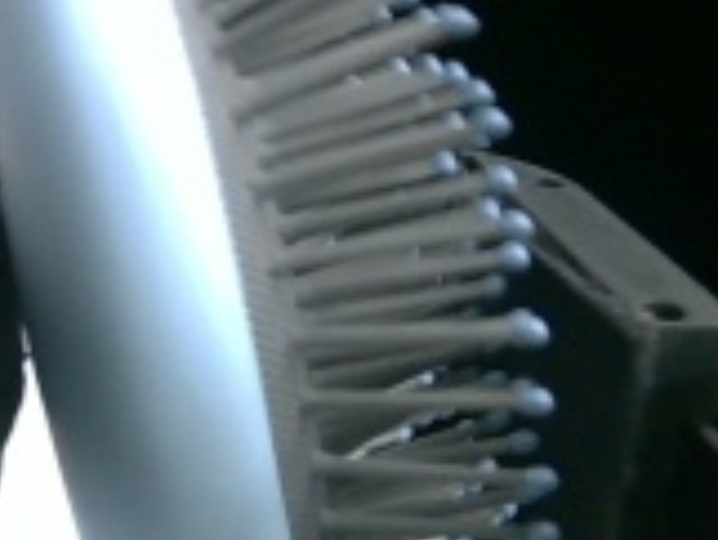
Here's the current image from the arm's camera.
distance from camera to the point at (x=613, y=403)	8.4cm
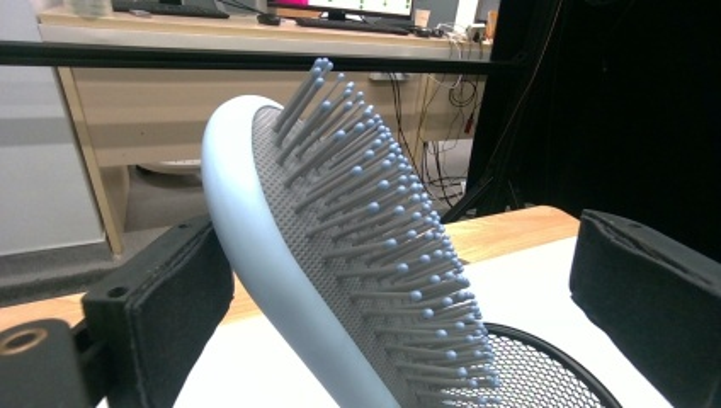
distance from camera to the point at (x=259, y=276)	6.3cm
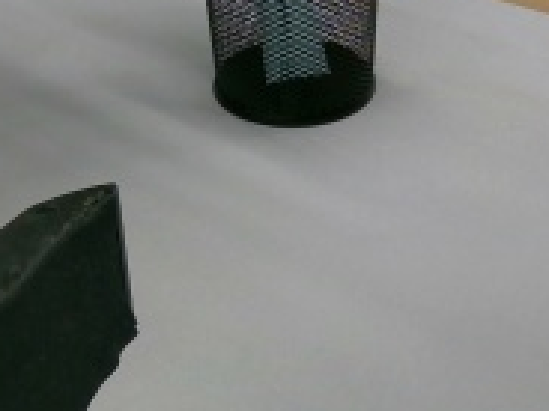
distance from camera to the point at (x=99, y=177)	28.4cm
